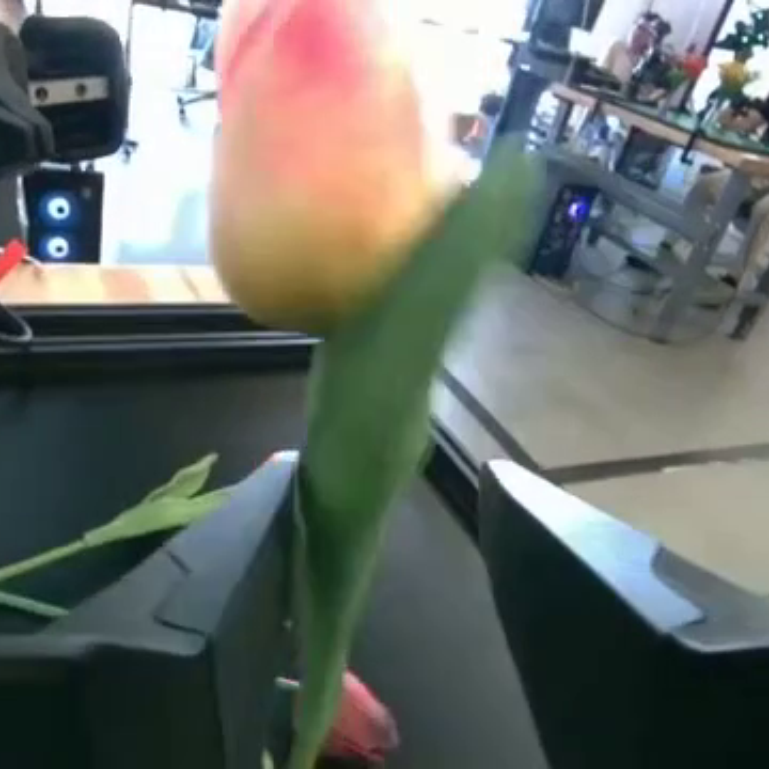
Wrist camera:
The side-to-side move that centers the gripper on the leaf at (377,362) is 0.5 cm left.
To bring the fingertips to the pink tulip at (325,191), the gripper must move 1.2 cm left, 4.7 cm up and 0.2 cm back.
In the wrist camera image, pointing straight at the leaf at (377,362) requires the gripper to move up.
